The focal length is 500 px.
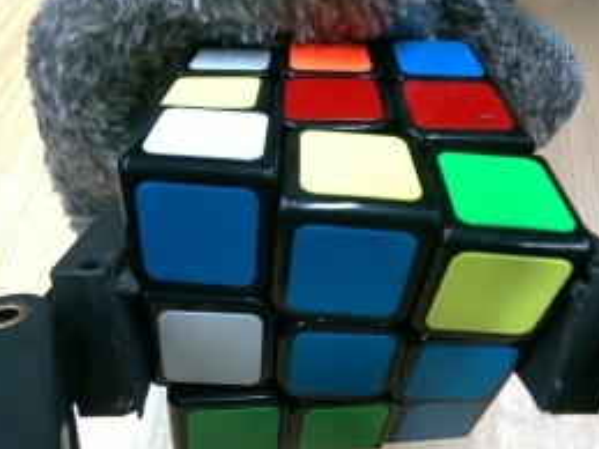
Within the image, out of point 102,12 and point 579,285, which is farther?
point 102,12

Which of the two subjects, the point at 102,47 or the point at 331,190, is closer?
the point at 331,190

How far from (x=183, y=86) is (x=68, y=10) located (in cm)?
3.5

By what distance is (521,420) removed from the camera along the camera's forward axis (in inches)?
6.25

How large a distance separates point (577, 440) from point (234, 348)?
12.8 centimetres

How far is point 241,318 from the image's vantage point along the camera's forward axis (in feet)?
0.254

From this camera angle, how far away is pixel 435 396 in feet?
0.290

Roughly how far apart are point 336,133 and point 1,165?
0.778ft

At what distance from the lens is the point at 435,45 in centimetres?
10.9

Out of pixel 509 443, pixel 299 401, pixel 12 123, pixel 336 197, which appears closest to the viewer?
pixel 336 197

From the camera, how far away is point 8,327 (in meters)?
0.068

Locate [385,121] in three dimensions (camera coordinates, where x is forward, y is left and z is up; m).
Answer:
(0.080, -0.013, 0.016)

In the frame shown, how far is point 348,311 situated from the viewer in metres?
0.076

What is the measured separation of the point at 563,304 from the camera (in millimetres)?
76

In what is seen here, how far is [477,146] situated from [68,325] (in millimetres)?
69

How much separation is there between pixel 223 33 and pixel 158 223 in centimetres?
4.3

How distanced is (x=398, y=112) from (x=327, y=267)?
0.030 metres

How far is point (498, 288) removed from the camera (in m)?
0.072

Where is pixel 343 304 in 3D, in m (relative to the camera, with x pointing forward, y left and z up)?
(0.075, -0.006, -0.012)

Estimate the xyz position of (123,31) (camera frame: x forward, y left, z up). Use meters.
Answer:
(0.098, 0.035, 0.038)

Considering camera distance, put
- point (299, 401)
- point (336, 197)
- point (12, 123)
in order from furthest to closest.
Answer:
point (12, 123), point (299, 401), point (336, 197)

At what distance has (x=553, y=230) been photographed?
0.069 metres

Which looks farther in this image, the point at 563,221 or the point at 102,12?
the point at 102,12
